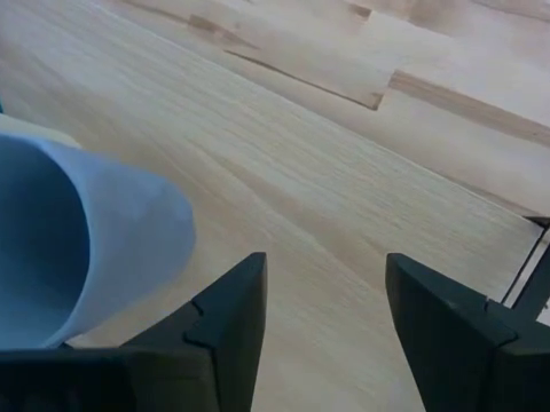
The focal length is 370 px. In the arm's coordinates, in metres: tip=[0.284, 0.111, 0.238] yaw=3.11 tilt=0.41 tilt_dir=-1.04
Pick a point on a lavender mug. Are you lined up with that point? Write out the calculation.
Lavender mug: at (39, 247)
Spot straight below the gripper: (361, 235)
Offset right in the picture ≈ -0.158 m
Offset up in the picture ≈ -0.004 m
Picture right, in the arm's axes = (cos(yaw), sin(yaw)) = (cos(3.11), sin(3.11)) = (-1.000, 0.032)
Picture up, in the arm's axes = (-sin(yaw), cos(yaw)) = (-0.032, -1.000)
Move = offset right * picture right + offset up * picture up = -0.158 * (-1.000, 0.032) + (-0.004) * (-0.032, -1.000) = (0.158, -0.001) m
Goal = tip + move = (0.284, 0.111) + (0.158, -0.001) = (0.442, 0.110) m
Length of the move = sqrt(0.158^2 + (-0.001)^2) = 0.158 m
Lined up (within 0.02 m)? 0.158 >= 0.02, so no
